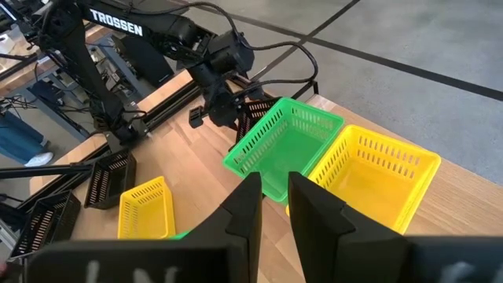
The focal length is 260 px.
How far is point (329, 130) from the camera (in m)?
0.386
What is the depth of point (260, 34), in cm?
244.3
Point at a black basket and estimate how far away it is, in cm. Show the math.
Location: (114, 170)
Edge pixels: (105, 208), (120, 151)
Size in pixels = sqrt((120 - 105)**2 + (208 - 151)**2) = 59 px
Physical size ~ 16.5 cm
Depth = focal length * physical size / size in pixels = 260 * 16.5 / 59 = 72.7 cm
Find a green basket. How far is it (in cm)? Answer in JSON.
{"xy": [284, 145], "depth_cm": 42.8}
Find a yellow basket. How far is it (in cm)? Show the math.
Location: (145, 208)
Edge pixels: (119, 207), (172, 207)
Size in pixels = 172 - 119 = 53 px
Physical size ~ 12.4 cm
Depth = focal length * physical size / size in pixels = 260 * 12.4 / 53 = 60.8 cm
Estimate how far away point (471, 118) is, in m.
1.246
